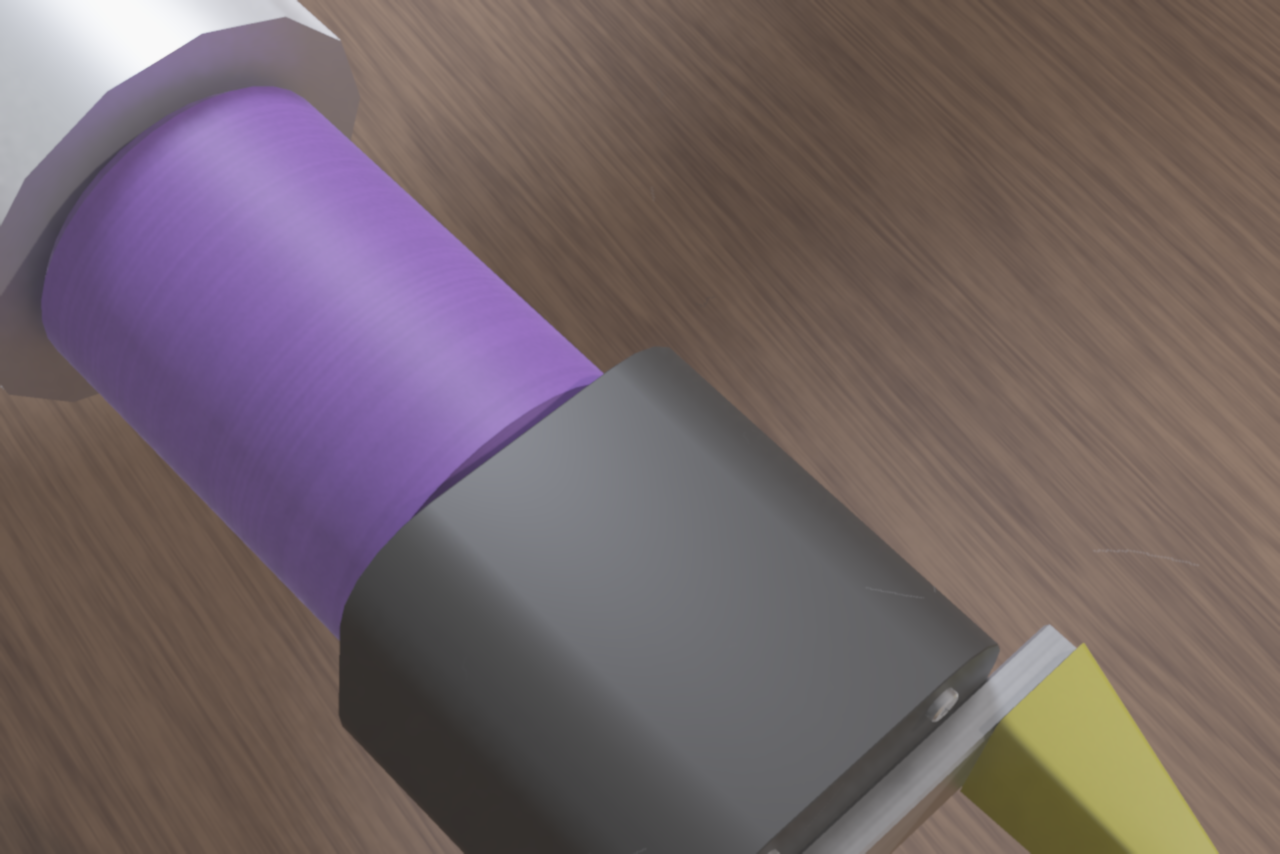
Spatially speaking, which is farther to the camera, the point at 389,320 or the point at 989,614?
the point at 989,614

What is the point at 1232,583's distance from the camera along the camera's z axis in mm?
456

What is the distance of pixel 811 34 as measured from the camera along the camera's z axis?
0.542m

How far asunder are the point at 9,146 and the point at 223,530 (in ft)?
0.493

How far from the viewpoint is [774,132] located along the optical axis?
0.524 metres

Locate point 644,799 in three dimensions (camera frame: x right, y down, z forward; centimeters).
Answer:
(0.1, 4.6, 28.4)

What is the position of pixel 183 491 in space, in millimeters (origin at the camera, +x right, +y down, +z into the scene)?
(-93, 13, 466)

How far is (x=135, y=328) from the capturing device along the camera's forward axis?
1.075 feet

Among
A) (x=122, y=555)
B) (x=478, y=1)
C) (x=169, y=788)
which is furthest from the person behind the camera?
(x=478, y=1)

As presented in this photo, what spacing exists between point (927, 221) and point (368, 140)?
0.128 metres

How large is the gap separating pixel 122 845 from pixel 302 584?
0.122m

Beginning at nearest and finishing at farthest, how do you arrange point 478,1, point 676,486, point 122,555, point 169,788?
point 676,486 < point 169,788 < point 122,555 < point 478,1

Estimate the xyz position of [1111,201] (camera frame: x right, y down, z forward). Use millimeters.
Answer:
(106, -50, 513)

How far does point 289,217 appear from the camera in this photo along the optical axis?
325 mm

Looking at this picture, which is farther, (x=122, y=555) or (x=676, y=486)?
(x=122, y=555)

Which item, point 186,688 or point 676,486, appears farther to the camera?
point 186,688

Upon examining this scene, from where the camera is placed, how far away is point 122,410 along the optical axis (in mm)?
340

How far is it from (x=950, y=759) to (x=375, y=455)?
88mm

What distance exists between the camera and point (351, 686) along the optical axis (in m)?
0.317

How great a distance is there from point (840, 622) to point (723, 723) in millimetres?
22

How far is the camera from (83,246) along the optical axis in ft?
1.085

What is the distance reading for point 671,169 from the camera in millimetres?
517
